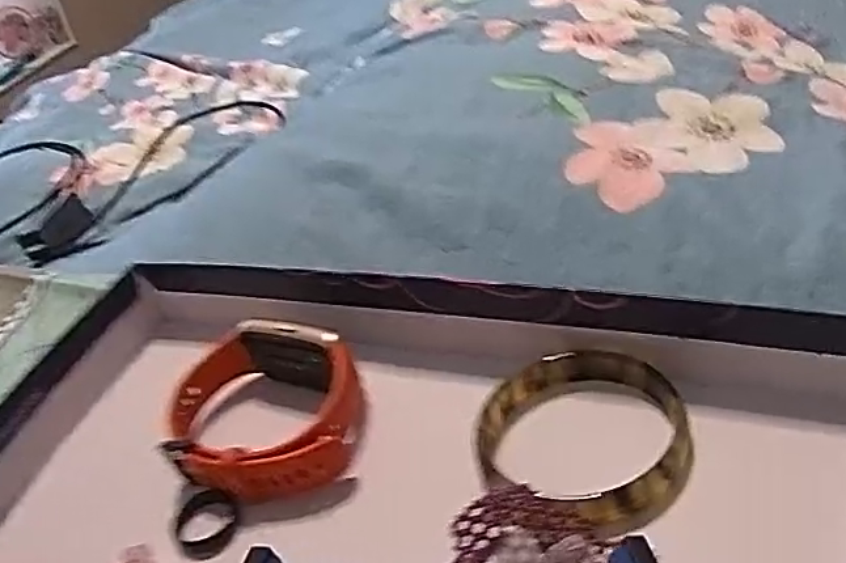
I'm wondering whether the orange watch at (295, 355) is less wide than 200 millimetres. Return a boolean.
Answer: True
How far is the orange watch at (295, 355) from me, looking through this camera? Give it in mm. No need to be exact. Say it as you would aloud.
Answer: Two hundred sixty-nine millimetres.
